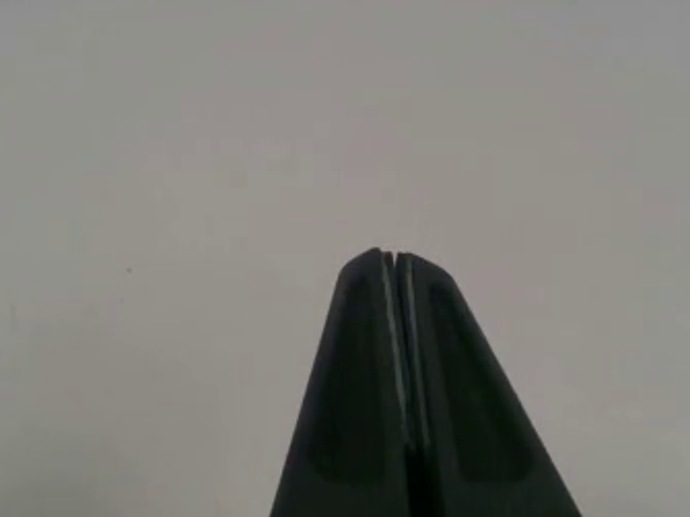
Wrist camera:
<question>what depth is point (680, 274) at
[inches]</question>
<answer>15.6</answer>
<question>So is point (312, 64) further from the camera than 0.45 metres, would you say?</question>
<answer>yes</answer>
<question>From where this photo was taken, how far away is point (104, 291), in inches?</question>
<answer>16.1</answer>
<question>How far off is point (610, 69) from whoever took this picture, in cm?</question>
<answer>54.2</answer>
